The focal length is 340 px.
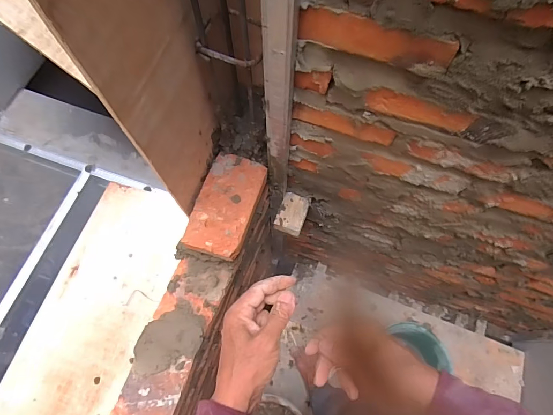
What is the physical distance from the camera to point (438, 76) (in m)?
0.359

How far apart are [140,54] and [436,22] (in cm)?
28.5

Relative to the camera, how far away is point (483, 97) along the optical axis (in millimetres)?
362

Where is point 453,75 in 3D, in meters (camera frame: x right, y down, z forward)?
(0.185, -0.138, 0.351)

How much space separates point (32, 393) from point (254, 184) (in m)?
0.954

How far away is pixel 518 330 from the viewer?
3.817ft

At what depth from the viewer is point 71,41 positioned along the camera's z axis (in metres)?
0.259

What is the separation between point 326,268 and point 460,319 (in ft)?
1.711

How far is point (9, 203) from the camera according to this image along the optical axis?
4.069 ft

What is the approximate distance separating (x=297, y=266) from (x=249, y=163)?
0.715m

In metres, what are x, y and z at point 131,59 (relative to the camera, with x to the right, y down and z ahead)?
(-0.138, -0.140, 0.334)

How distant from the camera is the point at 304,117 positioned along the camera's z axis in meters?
0.505

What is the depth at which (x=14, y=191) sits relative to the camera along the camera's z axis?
4.115ft

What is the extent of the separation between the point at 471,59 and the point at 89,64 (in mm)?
348

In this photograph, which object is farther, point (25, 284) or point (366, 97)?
point (25, 284)

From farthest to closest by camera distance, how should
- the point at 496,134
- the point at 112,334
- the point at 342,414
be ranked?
the point at 112,334 > the point at 342,414 > the point at 496,134

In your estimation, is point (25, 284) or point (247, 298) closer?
point (247, 298)

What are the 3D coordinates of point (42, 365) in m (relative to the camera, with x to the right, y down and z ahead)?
(-0.685, 0.465, 1.027)

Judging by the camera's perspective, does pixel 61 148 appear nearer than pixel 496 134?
No

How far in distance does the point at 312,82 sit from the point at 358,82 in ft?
0.192

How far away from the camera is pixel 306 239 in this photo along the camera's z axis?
1073 mm

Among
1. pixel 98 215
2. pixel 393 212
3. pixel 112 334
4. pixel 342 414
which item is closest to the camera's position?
pixel 393 212

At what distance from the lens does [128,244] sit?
3.842ft
